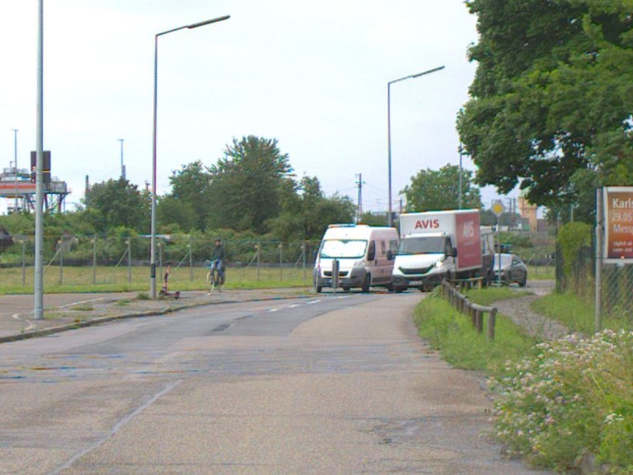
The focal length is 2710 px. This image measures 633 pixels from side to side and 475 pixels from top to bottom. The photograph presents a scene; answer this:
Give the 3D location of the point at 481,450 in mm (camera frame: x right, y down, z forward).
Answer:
(1213, 1554, 19994)

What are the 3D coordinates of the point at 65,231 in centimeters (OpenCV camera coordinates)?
(-512, -12, 5513)

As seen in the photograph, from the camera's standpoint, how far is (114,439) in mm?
20026

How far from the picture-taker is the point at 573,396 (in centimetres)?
1907

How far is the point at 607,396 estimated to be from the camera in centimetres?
1922

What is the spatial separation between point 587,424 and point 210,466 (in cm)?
302

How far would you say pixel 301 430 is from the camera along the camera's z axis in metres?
21.6

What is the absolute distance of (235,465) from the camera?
59.3 feet

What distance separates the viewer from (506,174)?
77.9 m

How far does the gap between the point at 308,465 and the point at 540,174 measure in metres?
59.5

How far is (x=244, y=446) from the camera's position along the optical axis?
1962 cm

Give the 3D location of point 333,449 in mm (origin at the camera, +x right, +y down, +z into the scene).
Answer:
(125, 1509, 19489)

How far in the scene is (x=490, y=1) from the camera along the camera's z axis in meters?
69.9

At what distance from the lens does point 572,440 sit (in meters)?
18.9
